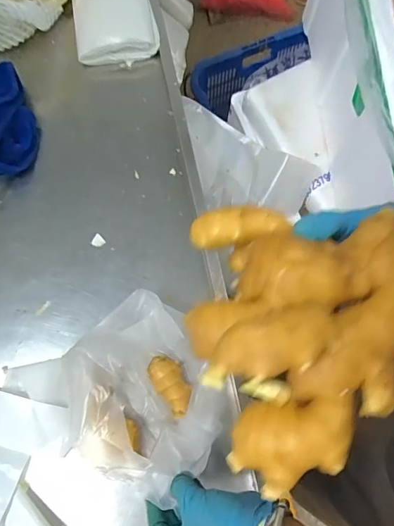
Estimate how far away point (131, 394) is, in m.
0.437
